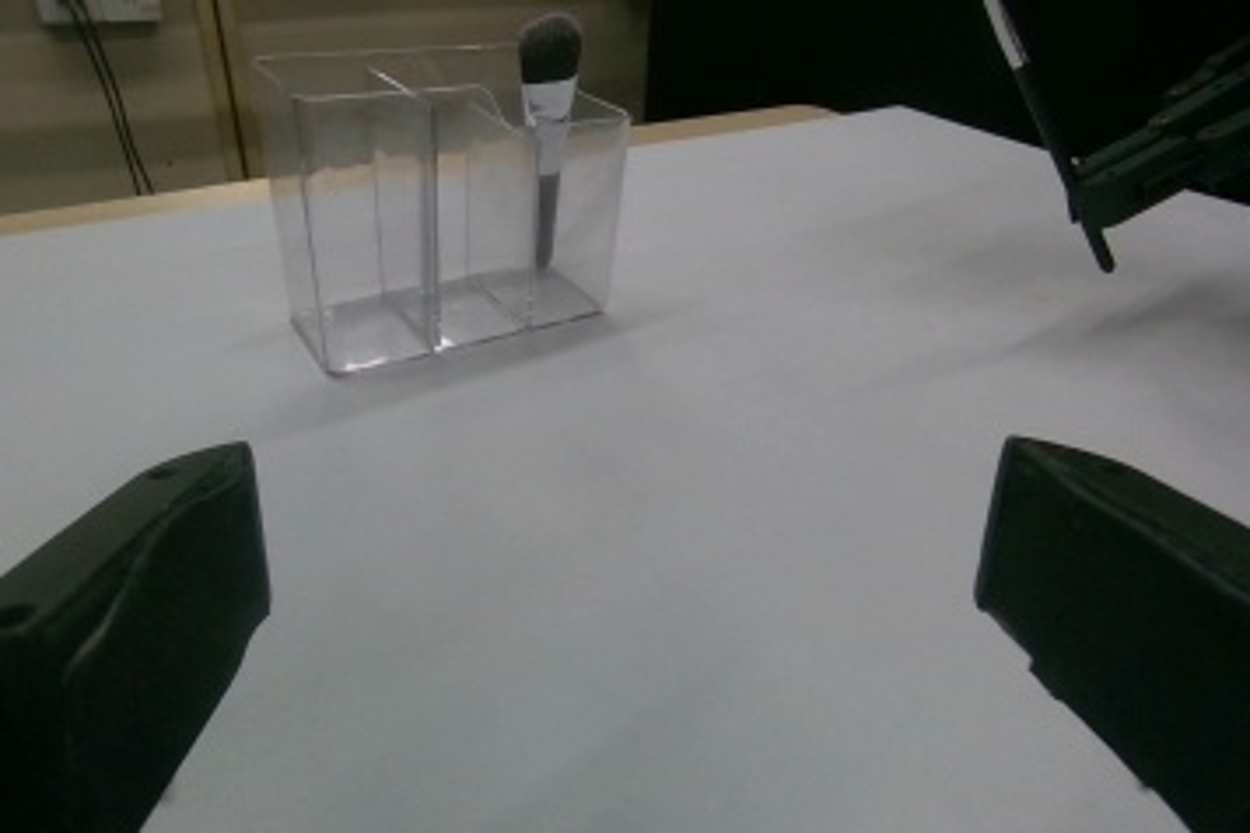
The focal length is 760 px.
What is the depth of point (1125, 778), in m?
0.175
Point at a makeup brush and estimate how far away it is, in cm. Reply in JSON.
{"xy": [565, 54], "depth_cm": 24.6}
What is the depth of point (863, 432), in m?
0.278
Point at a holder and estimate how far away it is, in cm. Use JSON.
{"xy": [400, 141], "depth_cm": 24.4}
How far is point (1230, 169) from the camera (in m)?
0.298
